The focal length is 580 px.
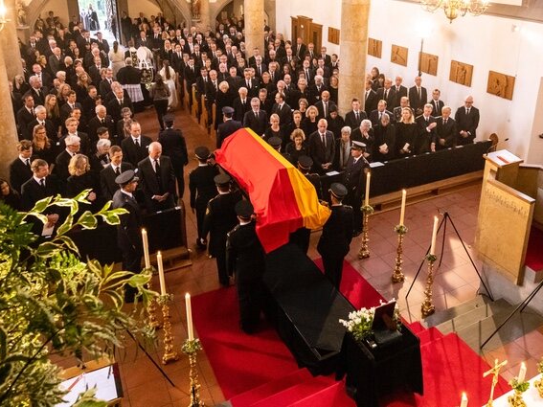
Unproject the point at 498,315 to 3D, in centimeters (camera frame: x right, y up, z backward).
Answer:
(246, -122, -641)

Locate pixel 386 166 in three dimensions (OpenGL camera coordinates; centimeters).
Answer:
(174, 57, -888)

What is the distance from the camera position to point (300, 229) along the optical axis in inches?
270

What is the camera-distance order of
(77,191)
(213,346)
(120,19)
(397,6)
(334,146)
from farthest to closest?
(120,19) → (397,6) → (334,146) → (77,191) → (213,346)

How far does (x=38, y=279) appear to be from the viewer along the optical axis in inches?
73.3

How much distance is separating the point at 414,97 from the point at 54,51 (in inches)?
355

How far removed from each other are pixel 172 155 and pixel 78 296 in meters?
7.58

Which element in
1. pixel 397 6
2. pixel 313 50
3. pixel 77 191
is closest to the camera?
pixel 77 191

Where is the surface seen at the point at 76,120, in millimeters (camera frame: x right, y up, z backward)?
(-2950, 1258, -8600)

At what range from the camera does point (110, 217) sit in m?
1.93

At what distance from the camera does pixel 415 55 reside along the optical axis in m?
13.9

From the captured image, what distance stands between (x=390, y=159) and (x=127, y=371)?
5.82m

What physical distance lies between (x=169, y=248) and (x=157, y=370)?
2.07 meters

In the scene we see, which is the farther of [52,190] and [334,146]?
[334,146]

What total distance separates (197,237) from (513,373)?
4.37 metres

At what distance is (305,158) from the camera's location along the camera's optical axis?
7.69 metres

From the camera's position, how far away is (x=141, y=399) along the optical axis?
5.32 m

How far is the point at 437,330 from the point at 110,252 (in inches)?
155

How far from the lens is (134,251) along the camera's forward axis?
6494 mm

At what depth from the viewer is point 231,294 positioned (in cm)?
693

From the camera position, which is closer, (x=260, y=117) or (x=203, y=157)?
(x=203, y=157)

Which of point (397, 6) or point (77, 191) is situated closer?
point (77, 191)

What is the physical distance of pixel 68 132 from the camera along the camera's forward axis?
9125 millimetres
